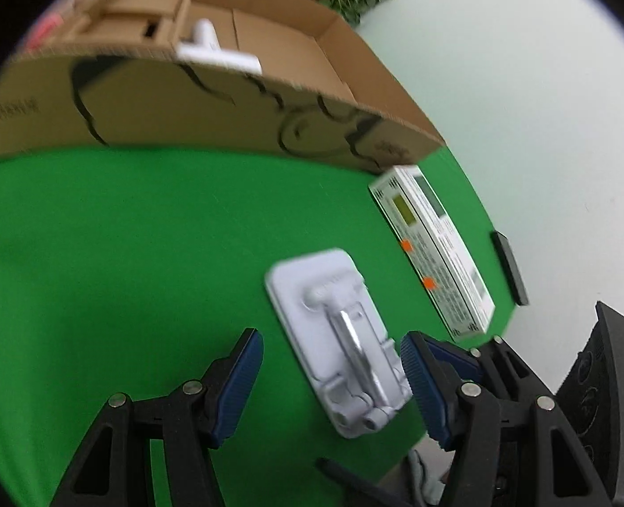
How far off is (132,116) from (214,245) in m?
0.090

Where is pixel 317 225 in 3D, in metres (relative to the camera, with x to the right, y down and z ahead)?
(0.004, -0.021, 0.197)

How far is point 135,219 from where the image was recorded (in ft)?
0.394

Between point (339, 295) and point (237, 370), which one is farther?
point (339, 295)

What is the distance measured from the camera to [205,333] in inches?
4.71

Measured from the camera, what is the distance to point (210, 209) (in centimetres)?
15.1

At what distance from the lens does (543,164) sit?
1.417 feet

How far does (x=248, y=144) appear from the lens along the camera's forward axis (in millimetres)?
176

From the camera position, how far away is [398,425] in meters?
0.157

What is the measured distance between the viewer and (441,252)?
0.223 m

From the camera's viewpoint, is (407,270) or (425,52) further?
(425,52)

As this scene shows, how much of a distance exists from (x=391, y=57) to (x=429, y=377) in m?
0.981

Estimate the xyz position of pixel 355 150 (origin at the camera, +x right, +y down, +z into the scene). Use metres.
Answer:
(0.038, -0.091, 0.225)

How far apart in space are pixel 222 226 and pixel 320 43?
44.2 cm

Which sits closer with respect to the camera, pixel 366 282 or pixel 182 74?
pixel 182 74

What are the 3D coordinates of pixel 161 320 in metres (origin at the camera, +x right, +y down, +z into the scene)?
(-0.071, 0.030, 0.110)

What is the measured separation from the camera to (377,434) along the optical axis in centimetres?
14.5

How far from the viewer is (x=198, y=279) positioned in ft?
0.425

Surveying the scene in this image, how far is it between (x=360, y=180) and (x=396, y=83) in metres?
0.158

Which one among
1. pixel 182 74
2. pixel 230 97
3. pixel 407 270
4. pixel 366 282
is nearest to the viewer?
pixel 182 74

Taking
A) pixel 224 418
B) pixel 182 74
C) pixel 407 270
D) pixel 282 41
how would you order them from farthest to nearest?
1. pixel 282 41
2. pixel 407 270
3. pixel 182 74
4. pixel 224 418

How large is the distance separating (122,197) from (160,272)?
0.161 ft

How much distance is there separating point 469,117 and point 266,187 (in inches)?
26.13
